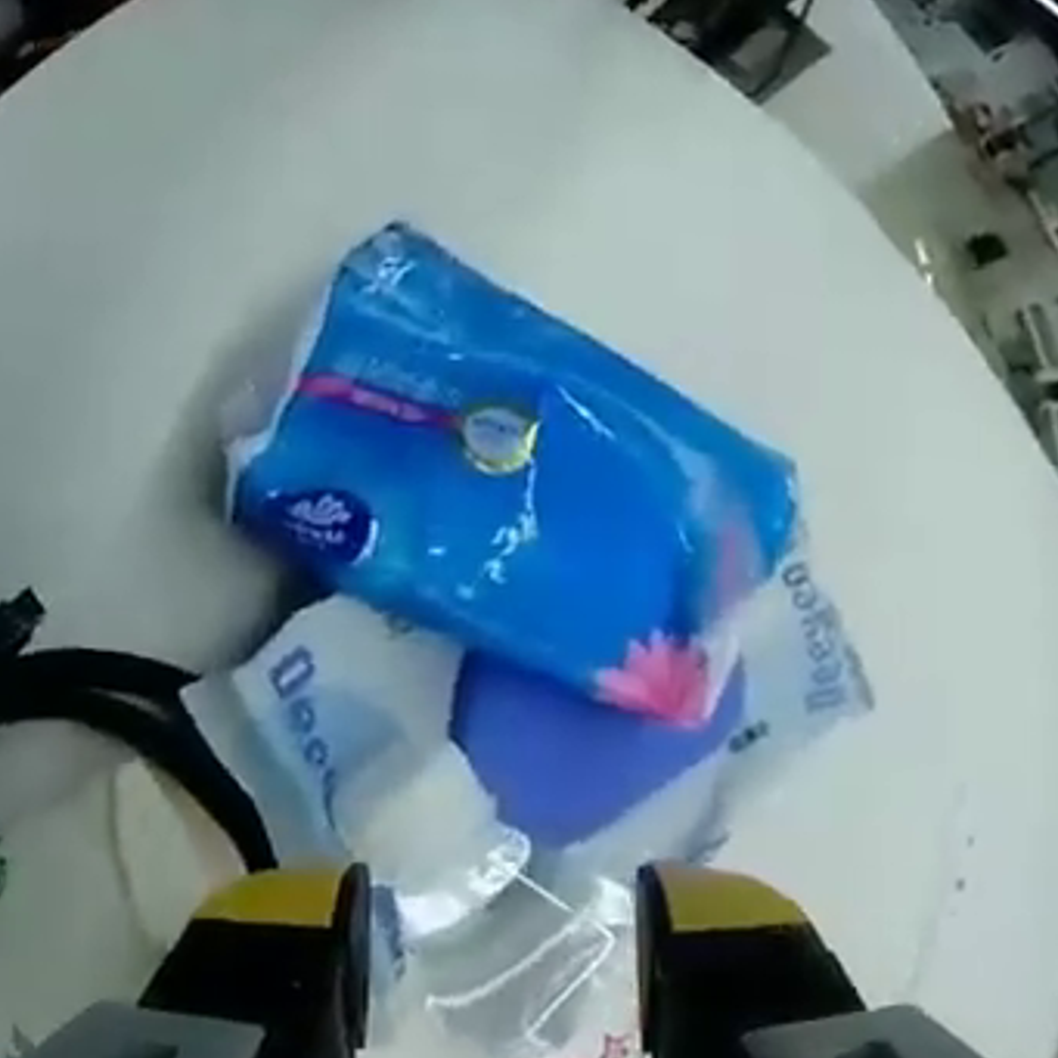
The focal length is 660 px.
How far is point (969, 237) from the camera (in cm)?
325.4
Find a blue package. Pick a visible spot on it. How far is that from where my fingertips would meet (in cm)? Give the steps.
Where the fingertips would meet: pixel (552, 844), depth ~ 12.8 cm
Blue package: pixel (482, 473), depth ~ 14.1 cm
Forward = object depth - fingertip depth = 14.1 - 12.8 = 1.3 cm
Right of the fingertips ~ -1.5 cm
Down from the fingertips ~ -7.7 cm
Straight-line distance = sqrt(forward**2 + right**2 + down**2) = sqrt(1.3**2 + (-1.5)**2 + (-7.7)**2) = 8.0 cm
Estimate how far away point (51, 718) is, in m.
0.125
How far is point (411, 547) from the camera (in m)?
0.139
